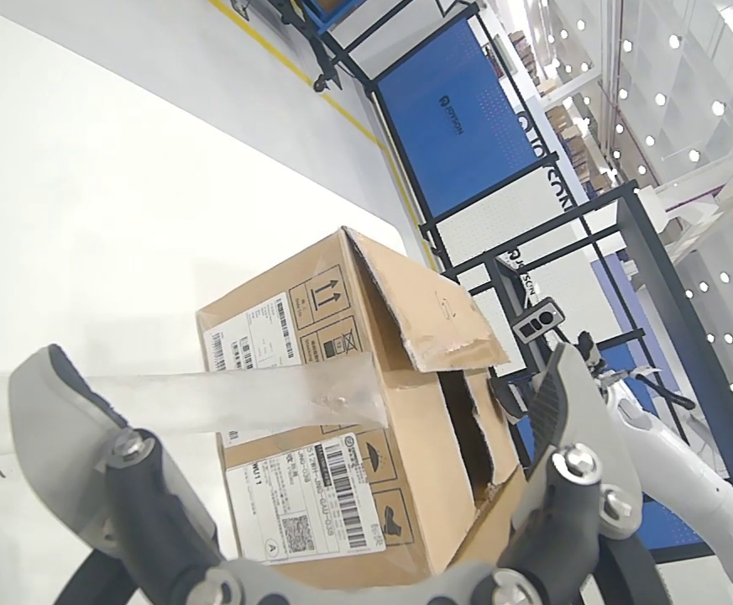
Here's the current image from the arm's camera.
Is point (73, 455) or is point (386, 164) the farther one from the camera?
point (386, 164)
which is nearer, point (170, 334) or point (683, 563)
point (170, 334)
Say the depth of point (363, 166).
2.94 metres
Does the camera see point (266, 34) at a greater distance than point (7, 580)?
yes
what's the real distance point (363, 166) to point (7, 580)
2.98 metres
How distant is point (683, 563) from point (73, 455)?
3.74 metres
